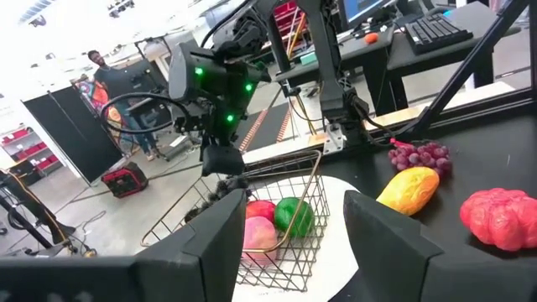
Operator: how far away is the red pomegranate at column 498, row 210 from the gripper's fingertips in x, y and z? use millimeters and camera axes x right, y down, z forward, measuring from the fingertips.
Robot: (256, 47, 204)
